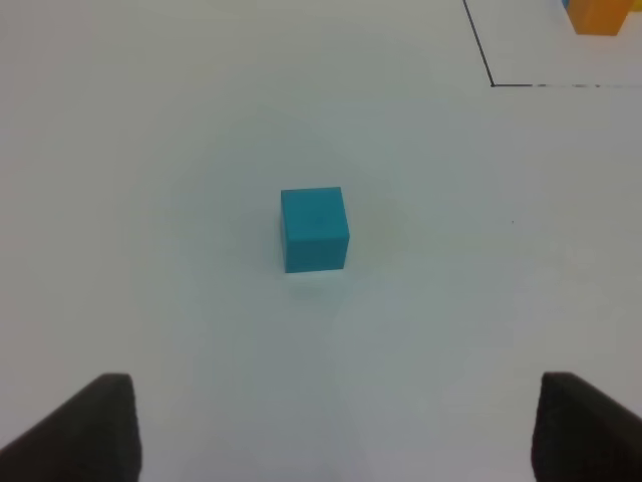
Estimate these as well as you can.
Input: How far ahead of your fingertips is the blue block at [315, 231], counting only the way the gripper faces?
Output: roughly 10 inches
